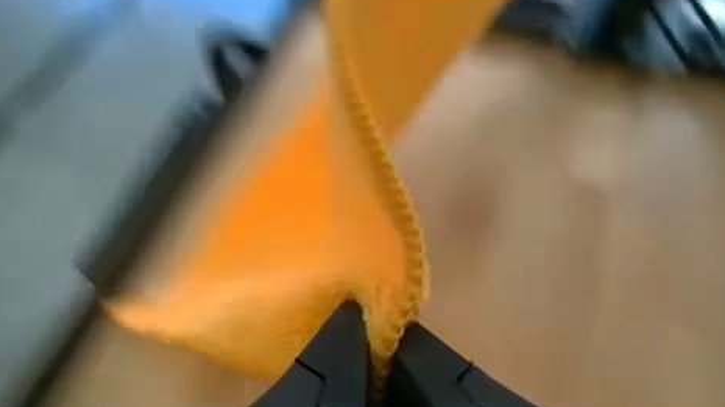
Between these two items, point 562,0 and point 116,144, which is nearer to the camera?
point 562,0

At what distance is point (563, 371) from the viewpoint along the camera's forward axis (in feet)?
1.317

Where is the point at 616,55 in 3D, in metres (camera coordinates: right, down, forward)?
(0.288, -0.168, 0.609)

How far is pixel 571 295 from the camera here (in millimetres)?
440

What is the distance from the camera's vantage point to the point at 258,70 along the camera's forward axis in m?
0.577

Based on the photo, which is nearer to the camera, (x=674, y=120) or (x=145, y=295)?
(x=145, y=295)

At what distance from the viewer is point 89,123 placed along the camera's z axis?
1.657m

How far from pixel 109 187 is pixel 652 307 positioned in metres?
1.484

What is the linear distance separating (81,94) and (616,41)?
1.720m

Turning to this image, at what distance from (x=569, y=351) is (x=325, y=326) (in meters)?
0.380

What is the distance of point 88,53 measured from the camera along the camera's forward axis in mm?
1863

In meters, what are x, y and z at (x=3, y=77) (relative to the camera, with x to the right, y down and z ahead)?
(-1.322, -0.467, 1.783)

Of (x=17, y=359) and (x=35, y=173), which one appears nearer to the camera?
(x=17, y=359)

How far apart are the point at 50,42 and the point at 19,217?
82.6 centimetres

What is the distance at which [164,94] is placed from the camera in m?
1.740

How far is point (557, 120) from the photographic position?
0.555 meters

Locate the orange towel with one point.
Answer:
[335,220]

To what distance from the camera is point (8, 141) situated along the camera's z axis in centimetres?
160.9
